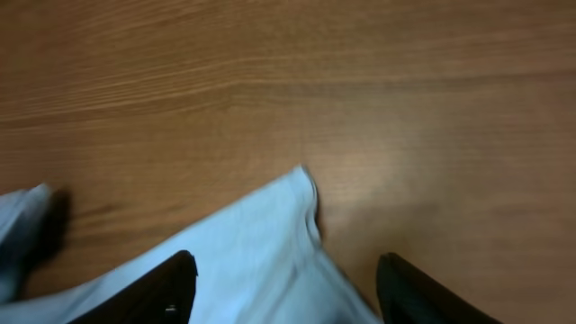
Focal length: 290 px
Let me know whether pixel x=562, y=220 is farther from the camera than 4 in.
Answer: yep
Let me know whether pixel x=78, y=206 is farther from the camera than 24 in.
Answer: nope
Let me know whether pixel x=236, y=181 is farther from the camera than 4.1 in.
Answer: yep
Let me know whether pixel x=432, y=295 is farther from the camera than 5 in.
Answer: nope
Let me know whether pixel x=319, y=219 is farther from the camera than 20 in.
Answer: nope
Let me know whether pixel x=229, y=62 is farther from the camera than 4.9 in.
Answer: yep
